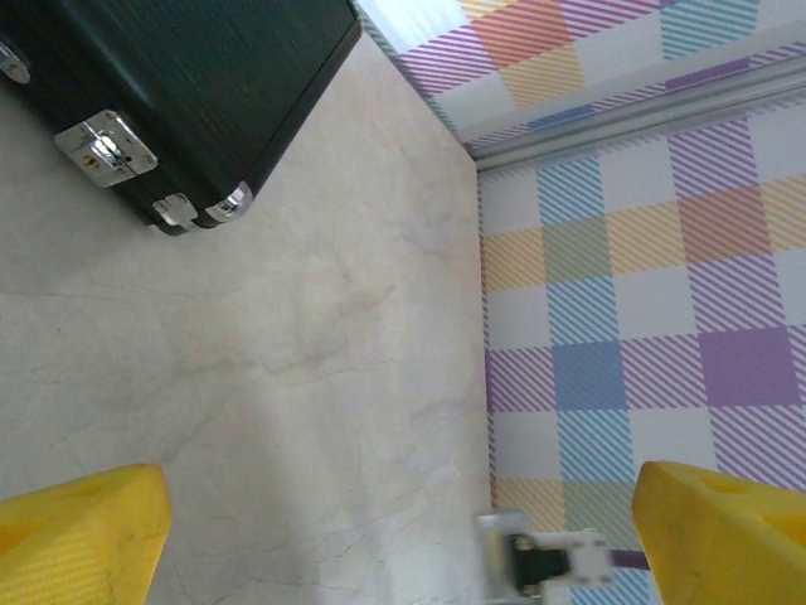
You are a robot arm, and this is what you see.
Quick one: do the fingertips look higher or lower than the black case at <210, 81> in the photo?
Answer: lower
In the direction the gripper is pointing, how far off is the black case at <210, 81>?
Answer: 16.3 cm
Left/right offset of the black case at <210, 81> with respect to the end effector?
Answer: left by 8.0 cm
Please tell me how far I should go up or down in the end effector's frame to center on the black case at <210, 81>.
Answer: up by 6.6 cm
